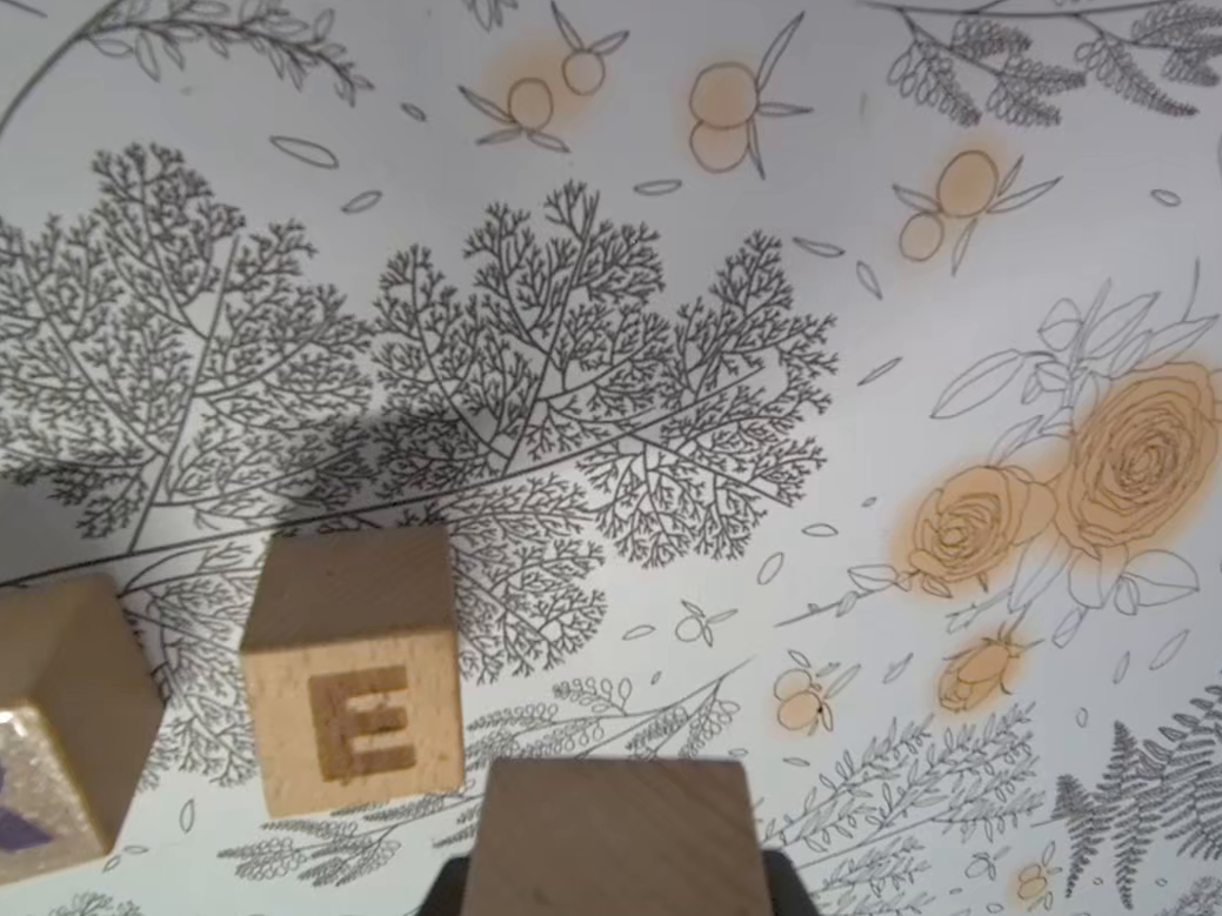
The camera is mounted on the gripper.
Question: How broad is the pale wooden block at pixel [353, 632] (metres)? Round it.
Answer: 0.03 m.

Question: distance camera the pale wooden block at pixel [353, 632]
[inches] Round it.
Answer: 4 in.

